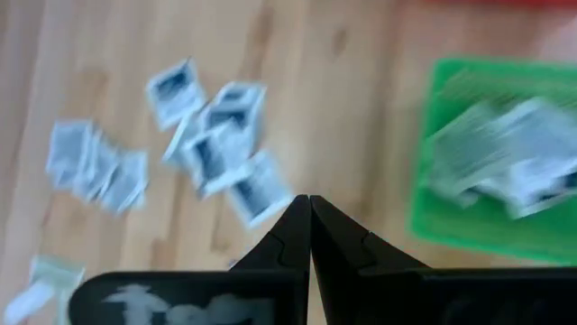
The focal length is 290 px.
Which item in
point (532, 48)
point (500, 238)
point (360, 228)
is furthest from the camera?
point (532, 48)

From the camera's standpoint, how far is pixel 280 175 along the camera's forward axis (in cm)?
25.2

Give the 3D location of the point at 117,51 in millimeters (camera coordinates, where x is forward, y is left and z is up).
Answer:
(284, 163, 108)

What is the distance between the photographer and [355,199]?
0.791 feet

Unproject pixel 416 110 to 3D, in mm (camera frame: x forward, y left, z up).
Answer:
(234, -105, 41)

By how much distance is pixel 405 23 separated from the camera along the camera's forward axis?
9.36 inches

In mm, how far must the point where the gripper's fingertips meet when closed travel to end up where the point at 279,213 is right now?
144

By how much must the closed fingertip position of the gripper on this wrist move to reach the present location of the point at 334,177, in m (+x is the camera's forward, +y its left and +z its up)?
(0.135, -0.030, 0.006)

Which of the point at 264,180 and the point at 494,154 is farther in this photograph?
the point at 264,180

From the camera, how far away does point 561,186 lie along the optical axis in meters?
0.19

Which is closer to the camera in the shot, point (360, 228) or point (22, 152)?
point (360, 228)

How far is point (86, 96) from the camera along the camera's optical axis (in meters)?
0.29

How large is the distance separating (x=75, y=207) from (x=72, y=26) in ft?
0.59

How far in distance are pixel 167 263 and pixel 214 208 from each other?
6.9 cm

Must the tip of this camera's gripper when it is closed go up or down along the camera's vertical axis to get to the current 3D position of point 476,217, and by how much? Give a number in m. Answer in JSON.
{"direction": "down", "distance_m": 0.022}

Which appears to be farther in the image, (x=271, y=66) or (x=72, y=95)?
(x=72, y=95)

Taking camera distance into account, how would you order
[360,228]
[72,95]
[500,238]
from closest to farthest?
1. [360,228]
2. [500,238]
3. [72,95]

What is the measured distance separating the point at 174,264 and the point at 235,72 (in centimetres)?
18.1

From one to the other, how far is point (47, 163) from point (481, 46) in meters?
0.41

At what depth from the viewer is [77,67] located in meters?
0.29

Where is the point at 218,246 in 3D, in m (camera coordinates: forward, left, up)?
(0.261, 0.059, -0.075)

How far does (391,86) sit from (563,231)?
0.16 metres

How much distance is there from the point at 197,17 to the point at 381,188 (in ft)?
0.73

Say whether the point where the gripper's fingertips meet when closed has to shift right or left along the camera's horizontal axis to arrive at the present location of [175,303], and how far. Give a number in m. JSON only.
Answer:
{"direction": "left", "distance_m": 0.024}

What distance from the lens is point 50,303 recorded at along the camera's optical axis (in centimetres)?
28.9

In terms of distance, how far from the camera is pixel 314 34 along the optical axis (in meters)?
0.25

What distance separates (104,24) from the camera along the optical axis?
11.31 inches
